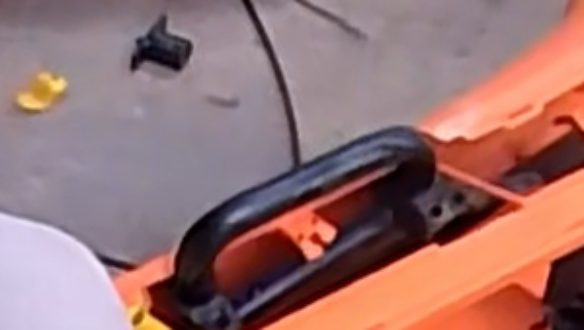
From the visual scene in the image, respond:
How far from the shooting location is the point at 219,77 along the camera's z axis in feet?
3.858

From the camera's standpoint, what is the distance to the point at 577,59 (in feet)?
2.353

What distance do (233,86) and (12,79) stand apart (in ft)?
0.589

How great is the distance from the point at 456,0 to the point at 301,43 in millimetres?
169

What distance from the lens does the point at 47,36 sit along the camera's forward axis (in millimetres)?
1185

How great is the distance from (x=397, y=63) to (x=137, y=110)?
24.9cm

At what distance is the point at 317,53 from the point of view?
1254 mm

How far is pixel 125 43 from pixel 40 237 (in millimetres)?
769

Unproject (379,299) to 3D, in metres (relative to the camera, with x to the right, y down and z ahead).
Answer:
(0.041, 0.063, 0.656)

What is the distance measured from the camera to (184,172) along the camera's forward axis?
1.167m

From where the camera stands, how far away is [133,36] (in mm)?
1186

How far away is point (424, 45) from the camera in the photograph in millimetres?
1245

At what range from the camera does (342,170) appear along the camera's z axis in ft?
2.145

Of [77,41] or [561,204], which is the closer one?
[561,204]

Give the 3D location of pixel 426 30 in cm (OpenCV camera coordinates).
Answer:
(12.1, -12.1, 124.5)

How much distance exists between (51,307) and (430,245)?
0.987 feet

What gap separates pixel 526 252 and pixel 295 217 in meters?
0.113

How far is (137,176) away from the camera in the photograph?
3.852 ft

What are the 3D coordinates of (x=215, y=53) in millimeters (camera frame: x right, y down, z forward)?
(-65, -95, 1189)
